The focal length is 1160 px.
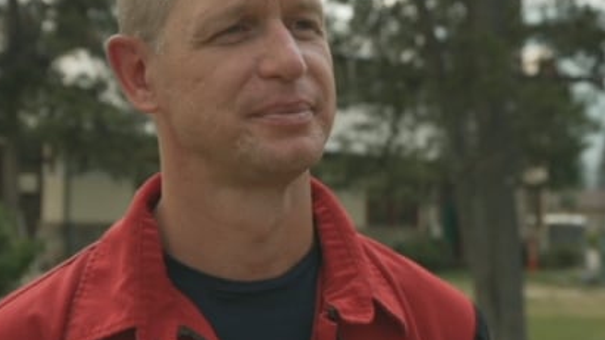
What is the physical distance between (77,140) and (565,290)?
1438 centimetres

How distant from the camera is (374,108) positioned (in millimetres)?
15209

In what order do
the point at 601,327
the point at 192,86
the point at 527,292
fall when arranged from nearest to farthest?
the point at 192,86, the point at 601,327, the point at 527,292

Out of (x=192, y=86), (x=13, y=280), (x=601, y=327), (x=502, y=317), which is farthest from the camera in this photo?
(x=601, y=327)

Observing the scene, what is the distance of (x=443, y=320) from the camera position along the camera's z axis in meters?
2.13

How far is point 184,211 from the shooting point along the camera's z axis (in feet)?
6.75

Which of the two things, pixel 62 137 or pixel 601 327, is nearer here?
pixel 601 327

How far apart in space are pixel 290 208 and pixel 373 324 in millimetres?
249

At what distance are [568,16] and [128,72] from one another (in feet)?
48.5

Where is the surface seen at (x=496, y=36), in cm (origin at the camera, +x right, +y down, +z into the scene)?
(227, -157, 1364)

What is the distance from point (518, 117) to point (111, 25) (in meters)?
11.9

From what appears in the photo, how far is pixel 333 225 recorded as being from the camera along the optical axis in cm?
216

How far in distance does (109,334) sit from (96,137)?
25.9 meters

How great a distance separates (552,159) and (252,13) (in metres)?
15.4

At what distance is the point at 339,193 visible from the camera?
17106 millimetres

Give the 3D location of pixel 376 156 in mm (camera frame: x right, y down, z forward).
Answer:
(1024, -185, 16236)

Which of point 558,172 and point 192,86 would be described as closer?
point 192,86

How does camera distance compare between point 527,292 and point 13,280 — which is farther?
point 527,292

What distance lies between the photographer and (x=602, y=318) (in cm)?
2389

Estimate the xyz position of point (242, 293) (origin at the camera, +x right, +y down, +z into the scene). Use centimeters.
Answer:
(-10, 21, 202)

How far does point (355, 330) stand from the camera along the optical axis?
1996 millimetres

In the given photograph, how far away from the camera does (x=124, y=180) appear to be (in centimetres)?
2989

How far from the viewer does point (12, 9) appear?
30.7 meters
